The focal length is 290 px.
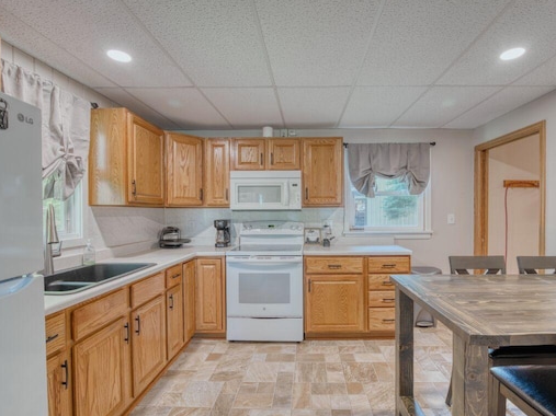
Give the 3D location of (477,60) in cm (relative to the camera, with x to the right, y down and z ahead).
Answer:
(132, -97, 183)

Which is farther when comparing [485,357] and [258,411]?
[258,411]

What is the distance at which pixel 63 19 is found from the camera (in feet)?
5.27

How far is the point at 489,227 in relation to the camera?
3316 millimetres

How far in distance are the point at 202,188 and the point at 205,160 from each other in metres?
0.32

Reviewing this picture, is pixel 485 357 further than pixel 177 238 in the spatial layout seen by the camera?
No

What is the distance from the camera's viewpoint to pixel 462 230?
11.2 ft

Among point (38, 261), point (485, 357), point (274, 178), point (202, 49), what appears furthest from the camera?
point (274, 178)

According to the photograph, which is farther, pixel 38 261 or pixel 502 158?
pixel 502 158

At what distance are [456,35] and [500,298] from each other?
1428 millimetres

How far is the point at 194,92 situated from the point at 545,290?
2.70 meters

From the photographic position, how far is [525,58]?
1.77m

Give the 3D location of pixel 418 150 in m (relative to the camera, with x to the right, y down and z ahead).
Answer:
(1.70, -0.69, 3.39)

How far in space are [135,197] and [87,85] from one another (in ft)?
3.11

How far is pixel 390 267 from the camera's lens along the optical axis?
2.82 meters

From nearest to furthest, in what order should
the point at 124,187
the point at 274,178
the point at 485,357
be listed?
the point at 485,357, the point at 124,187, the point at 274,178

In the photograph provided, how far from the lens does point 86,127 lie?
2426mm

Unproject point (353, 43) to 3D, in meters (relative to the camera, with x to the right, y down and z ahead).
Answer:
(0.45, -0.97, 1.69)

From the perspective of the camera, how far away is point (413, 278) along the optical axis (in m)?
1.67

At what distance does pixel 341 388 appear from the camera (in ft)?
6.86

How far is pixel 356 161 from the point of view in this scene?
3.45 metres

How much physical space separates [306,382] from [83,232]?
2100 mm

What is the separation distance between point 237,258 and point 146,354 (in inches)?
43.0
